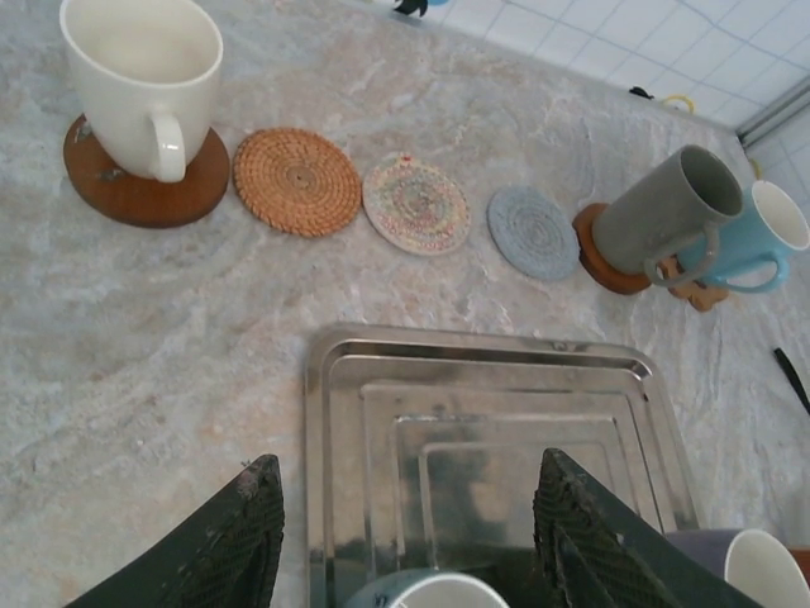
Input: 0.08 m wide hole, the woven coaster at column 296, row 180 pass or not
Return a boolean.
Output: False
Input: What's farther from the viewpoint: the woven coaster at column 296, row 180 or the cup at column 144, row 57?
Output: The woven coaster.
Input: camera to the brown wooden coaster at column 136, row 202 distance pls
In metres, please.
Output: 0.342 m.
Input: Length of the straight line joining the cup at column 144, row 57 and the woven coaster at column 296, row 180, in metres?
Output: 0.134 m.
